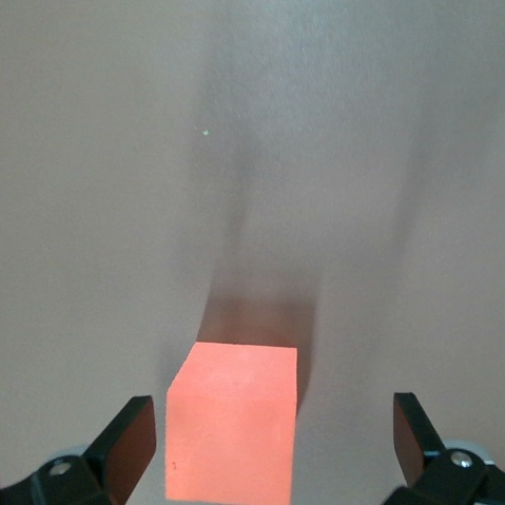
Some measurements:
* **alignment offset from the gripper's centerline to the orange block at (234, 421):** Left by 1.9 centimetres and down by 2.0 centimetres.
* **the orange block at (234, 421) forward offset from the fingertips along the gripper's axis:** 2.1 centimetres.
